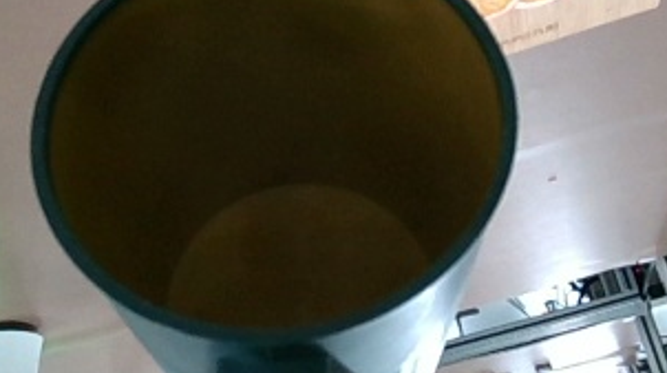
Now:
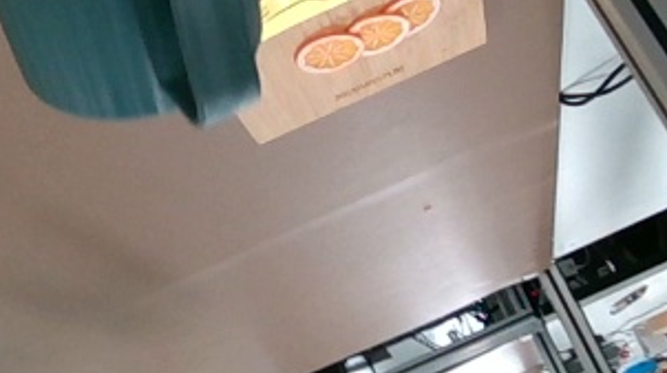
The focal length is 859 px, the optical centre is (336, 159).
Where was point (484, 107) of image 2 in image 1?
[638, 77]
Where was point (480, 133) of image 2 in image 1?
[626, 106]
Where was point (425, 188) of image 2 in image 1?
[553, 158]
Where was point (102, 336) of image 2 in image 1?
hidden
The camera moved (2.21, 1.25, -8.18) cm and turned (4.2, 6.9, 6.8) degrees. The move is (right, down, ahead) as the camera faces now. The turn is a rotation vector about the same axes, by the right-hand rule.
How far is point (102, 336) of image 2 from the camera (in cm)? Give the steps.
Match in image 1: hidden, so can't triangulate
Depth by eye ≈ 116.1 cm
